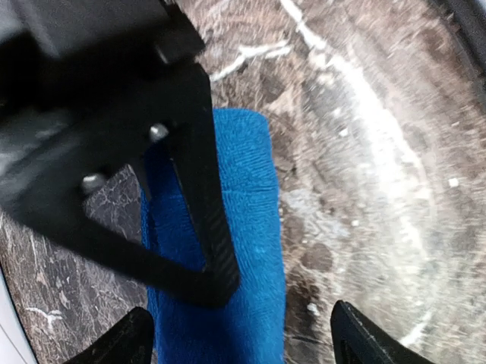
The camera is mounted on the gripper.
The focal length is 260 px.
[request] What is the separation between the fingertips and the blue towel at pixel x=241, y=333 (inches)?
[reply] 0.2
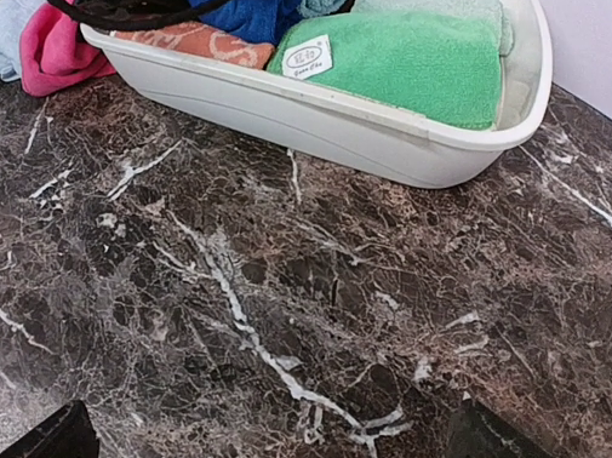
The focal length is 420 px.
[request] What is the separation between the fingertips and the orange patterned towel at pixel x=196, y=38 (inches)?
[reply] 10.4
